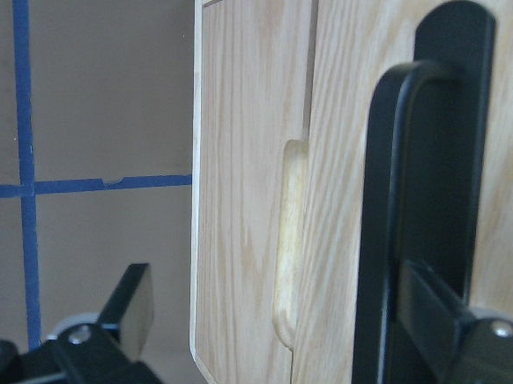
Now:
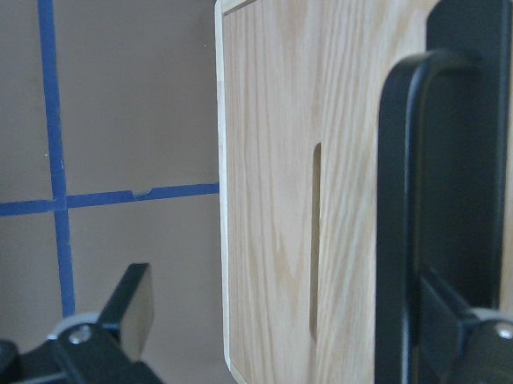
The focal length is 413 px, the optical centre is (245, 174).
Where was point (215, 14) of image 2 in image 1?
[195, 5]
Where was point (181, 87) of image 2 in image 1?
[157, 77]
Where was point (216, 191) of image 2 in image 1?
[188, 183]
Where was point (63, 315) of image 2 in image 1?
[27, 302]
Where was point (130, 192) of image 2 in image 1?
[100, 180]
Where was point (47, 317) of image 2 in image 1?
[9, 303]
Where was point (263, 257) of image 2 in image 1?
[231, 250]
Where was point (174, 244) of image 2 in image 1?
[144, 234]
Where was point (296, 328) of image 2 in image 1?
[260, 320]
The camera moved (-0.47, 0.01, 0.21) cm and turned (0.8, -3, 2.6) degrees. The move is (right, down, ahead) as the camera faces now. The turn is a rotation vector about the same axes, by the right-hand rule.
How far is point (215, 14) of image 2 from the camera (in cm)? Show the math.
In image 1: (195, 5)
Lens distortion: small
Without the rotation = (195, 5) rotated by (-0.8, 3, -2.6) degrees = (210, 15)
Disparity in x = 210 - 215 = -5 px, too small to triangulate
Depth: about 34.0 cm
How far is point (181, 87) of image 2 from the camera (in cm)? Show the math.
In image 1: (157, 77)
Lens distortion: small
Without the rotation = (157, 77) rotated by (-0.8, 3, -2.6) degrees = (176, 88)
Disparity in x = 176 - 181 = -5 px, too small to triangulate
Depth: about 34.1 cm
